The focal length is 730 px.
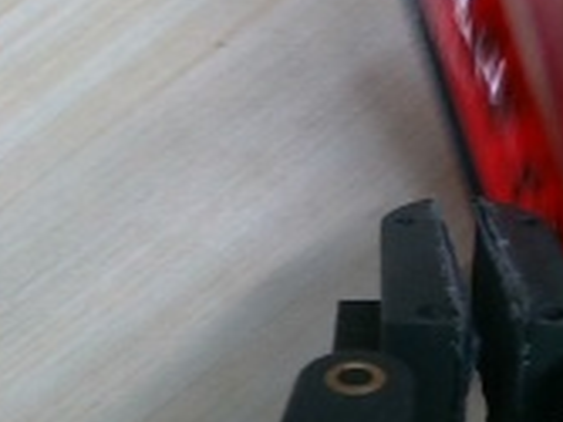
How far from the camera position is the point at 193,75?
13.8 centimetres

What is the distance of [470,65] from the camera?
114 mm

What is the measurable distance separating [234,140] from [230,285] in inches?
1.03

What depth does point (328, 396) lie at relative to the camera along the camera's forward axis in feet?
0.219

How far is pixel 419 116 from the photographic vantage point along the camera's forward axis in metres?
0.132

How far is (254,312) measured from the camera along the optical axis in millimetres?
125

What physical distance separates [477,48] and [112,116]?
66mm

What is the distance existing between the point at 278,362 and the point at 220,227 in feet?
0.083

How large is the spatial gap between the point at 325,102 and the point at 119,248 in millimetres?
44

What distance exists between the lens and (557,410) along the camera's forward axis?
0.070 meters

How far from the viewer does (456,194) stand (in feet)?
0.417

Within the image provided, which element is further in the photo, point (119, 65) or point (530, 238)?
point (119, 65)

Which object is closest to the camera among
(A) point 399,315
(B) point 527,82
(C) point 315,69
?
(A) point 399,315

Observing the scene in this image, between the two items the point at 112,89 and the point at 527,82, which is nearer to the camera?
the point at 527,82

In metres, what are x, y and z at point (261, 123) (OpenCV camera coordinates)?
(-0.003, -0.016, 0.134)

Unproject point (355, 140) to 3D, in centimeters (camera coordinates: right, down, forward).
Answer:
(1.4, -1.3, 13.2)

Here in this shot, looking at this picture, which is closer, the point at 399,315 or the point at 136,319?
the point at 399,315

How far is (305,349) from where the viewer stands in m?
0.122

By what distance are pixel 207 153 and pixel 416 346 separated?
0.232 ft

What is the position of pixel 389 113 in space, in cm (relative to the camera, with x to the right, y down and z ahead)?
(2.0, -1.8, 13.2)

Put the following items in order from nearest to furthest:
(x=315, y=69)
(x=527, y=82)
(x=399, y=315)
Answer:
(x=399, y=315), (x=527, y=82), (x=315, y=69)

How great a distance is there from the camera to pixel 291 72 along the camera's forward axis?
0.448ft

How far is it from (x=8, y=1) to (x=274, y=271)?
0.240 feet
